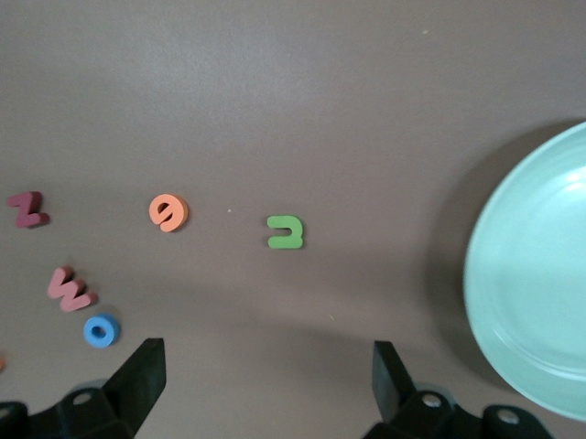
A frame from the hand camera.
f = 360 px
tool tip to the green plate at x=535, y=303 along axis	7 centimetres.
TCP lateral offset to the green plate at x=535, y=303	18 centimetres right.
